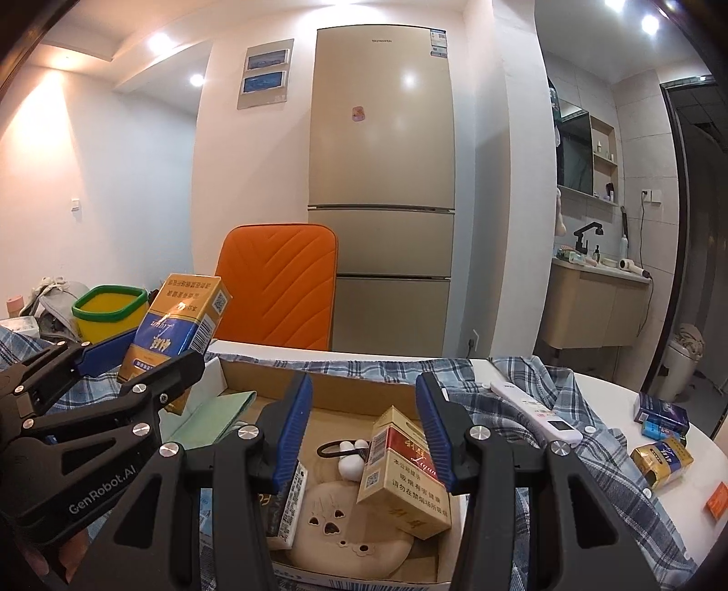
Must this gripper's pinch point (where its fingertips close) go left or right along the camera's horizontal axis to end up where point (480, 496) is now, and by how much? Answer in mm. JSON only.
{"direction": "right", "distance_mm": 27}

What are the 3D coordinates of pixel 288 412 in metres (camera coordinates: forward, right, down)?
(0.091, -0.027, 0.037)

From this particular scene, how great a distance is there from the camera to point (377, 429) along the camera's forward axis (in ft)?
0.62

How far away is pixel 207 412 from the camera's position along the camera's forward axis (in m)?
0.22

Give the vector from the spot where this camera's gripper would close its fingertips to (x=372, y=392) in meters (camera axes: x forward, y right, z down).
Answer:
(0.130, 0.007, 0.045)

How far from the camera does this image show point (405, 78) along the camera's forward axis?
2.526ft

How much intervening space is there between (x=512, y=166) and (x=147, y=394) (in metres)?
1.23

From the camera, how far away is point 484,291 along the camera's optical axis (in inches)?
49.58

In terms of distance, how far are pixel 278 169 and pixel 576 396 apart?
1607 millimetres

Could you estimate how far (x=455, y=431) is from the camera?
8.0 centimetres

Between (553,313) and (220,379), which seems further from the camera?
(553,313)

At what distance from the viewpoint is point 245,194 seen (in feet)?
4.70

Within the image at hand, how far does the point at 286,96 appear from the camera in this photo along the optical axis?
4.047 feet

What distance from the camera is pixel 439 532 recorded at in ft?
0.40

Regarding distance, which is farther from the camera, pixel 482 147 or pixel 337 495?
pixel 482 147

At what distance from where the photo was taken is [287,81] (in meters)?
1.20

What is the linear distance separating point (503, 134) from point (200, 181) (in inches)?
66.92

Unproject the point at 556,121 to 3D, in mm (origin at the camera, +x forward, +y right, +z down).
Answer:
(855, 903, -873)

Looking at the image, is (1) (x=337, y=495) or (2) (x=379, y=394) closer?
(1) (x=337, y=495)

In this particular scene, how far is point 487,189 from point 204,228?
64.38 inches

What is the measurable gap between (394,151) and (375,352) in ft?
2.50

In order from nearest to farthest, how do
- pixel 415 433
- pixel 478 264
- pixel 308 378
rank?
pixel 308 378
pixel 415 433
pixel 478 264

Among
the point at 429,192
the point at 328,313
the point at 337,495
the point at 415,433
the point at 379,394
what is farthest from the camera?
the point at 429,192

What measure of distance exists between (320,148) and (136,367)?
0.96 meters

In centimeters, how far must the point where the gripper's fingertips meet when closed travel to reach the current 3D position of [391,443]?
5.8

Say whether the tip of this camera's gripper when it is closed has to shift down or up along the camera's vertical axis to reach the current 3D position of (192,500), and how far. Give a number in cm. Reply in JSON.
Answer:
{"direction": "down", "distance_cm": 2.0}

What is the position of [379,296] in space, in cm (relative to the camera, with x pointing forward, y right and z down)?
(102.3, 5.6, -3.9)
